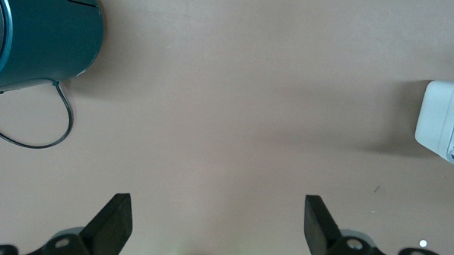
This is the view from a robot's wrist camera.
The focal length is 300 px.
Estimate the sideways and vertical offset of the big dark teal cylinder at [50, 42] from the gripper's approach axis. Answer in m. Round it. left 0.28 m; up 0.13 m
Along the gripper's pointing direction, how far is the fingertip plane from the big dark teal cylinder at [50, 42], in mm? 301 mm
